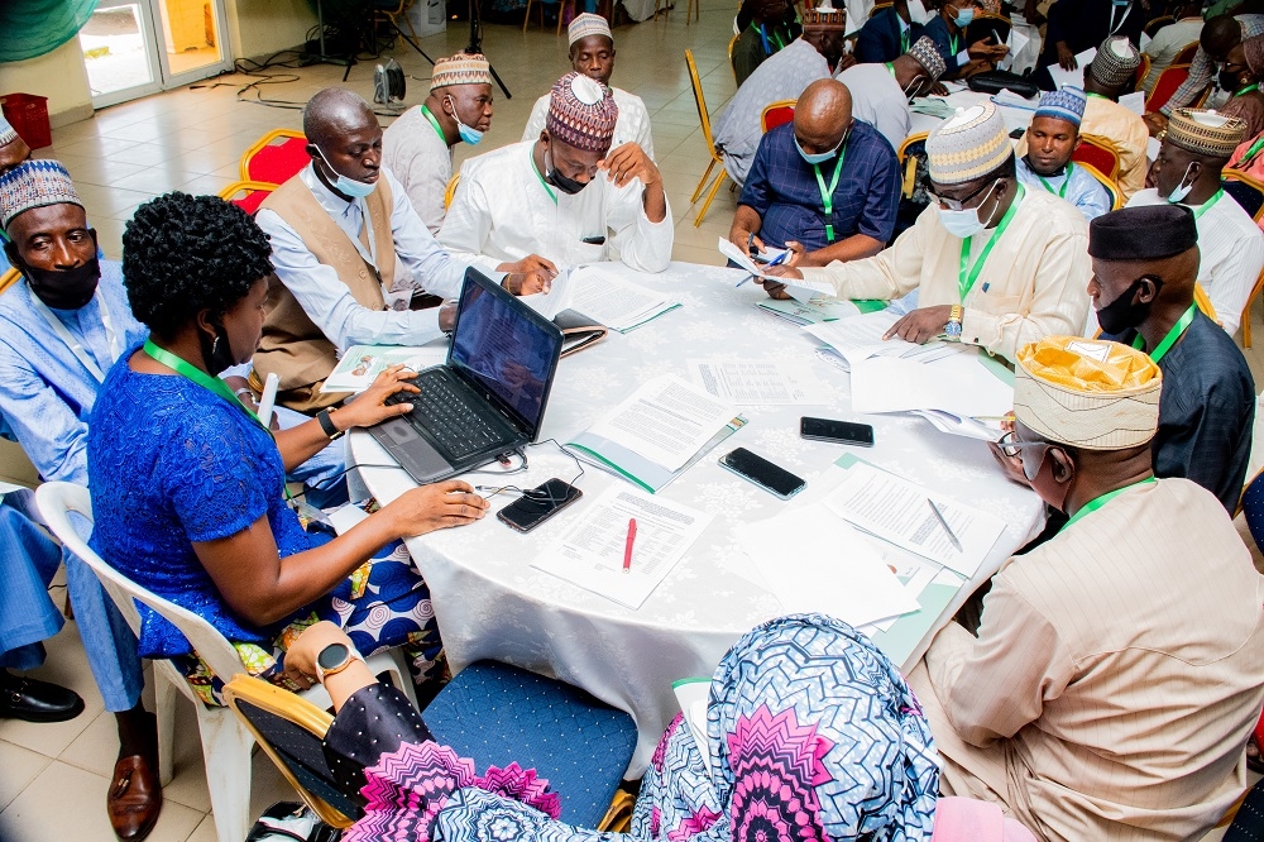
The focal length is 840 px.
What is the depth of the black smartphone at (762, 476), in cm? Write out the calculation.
Edges: (726, 453), (799, 492)
Physical size across the view ≈ 18.8 cm
Size in pixels = sqrt((799 - 726)^2 + (492 - 453)^2) = 83 px
Distance from the camera = focal length * physical size / size in pixels = 840 * 18.8 / 83 = 190.3 cm
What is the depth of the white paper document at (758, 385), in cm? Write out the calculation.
Edges: (699, 382), (820, 382)
Physical size across the view ≈ 33.1 cm
Size in pixels = 820 - 699 = 121 px
Distance from the camera = focal length * physical size / size in pixels = 840 * 33.1 / 121 = 229.8 cm
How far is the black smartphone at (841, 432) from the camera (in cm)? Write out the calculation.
Edges: (799, 428), (874, 437)
Physical size across the view ≈ 18.5 cm
Size in pixels = sqrt((874 - 799)^2 + (437 - 428)^2) = 76 px
Distance from the camera = focal length * physical size / size in pixels = 840 * 18.5 / 76 = 204.5 cm
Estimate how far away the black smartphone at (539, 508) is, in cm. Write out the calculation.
Edges: (506, 524), (568, 483)
Physical size across the view ≈ 15.9 cm
Size in pixels = sqrt((568 - 506)^2 + (524 - 483)^2) = 74 px
Distance from the camera = focal length * physical size / size in pixels = 840 * 15.9 / 74 = 180.5 cm
